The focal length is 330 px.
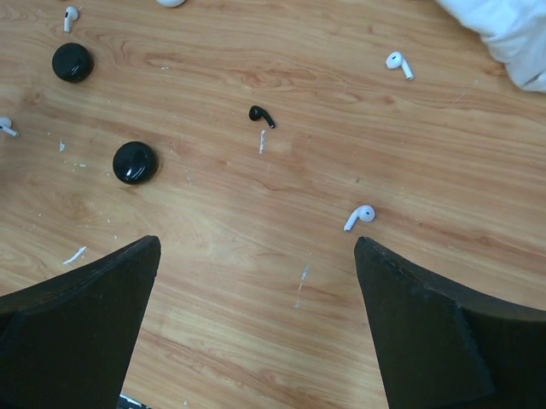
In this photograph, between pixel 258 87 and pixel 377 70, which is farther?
pixel 258 87

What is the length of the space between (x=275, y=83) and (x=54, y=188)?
0.954 ft

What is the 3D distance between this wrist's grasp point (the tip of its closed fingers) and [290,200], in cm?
19.1

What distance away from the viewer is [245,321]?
32.6cm

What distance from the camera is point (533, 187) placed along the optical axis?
0.970 ft

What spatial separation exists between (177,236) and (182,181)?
61 millimetres

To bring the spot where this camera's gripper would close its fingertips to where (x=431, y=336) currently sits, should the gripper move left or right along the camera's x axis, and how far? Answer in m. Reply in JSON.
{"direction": "right", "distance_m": 0.046}

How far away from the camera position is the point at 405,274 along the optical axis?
10.0 cm

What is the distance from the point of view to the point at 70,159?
1.309ft

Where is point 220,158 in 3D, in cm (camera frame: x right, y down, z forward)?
(-5.4, -4.8, 36.0)

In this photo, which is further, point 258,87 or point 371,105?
point 258,87

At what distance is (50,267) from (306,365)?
30.6 centimetres

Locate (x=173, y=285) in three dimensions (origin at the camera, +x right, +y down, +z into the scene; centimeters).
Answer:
(-10.1, 8.7, 34.6)

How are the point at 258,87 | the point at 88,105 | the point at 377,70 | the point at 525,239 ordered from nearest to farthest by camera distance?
1. the point at 525,239
2. the point at 377,70
3. the point at 258,87
4. the point at 88,105

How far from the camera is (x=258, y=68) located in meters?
0.370

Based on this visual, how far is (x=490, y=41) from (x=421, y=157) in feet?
0.383

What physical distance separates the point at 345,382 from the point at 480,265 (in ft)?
0.526

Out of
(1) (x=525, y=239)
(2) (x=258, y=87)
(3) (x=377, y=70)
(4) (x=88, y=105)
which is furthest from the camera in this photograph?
(4) (x=88, y=105)

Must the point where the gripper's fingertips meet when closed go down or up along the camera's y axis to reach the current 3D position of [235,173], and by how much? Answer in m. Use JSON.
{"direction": "up", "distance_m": 0.050}

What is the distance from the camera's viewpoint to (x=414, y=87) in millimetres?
332

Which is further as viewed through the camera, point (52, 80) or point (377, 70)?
point (52, 80)

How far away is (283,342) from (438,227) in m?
0.182

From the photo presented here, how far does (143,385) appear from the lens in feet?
1.097

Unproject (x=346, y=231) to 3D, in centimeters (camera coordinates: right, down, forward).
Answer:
(7.4, 2.8, 32.1)

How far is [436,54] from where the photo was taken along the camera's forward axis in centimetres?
33.3

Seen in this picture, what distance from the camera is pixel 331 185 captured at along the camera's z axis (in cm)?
33.2

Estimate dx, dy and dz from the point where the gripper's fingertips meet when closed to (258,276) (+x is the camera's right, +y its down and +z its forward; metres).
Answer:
(-0.006, 0.054, 0.182)
